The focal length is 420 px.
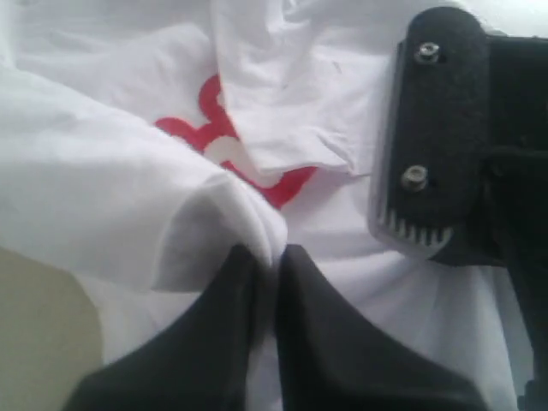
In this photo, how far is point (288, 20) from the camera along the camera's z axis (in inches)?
10.84

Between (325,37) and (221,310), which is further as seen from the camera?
(325,37)

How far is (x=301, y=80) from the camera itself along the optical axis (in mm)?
252

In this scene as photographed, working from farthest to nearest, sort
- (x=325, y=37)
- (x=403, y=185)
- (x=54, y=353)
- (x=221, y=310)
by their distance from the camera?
(x=325, y=37) → (x=54, y=353) → (x=403, y=185) → (x=221, y=310)

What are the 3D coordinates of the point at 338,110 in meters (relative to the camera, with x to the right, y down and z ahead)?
(0.038, -0.043, 0.239)

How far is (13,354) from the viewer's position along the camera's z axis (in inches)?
7.47

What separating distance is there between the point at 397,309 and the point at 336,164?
0.270 ft

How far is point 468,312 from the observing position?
0.230 m

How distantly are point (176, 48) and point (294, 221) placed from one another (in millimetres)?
125

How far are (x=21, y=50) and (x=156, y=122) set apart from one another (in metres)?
0.086

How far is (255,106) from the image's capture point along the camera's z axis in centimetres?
24.2

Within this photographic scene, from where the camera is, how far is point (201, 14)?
0.265m

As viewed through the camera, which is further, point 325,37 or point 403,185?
point 325,37

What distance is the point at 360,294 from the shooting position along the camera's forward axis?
0.223m

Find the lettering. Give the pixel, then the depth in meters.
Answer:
(214,145), 0.235 meters

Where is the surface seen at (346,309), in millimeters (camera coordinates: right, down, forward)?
(15, 25, 86)

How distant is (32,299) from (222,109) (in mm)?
136

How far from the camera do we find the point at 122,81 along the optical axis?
23.7 cm
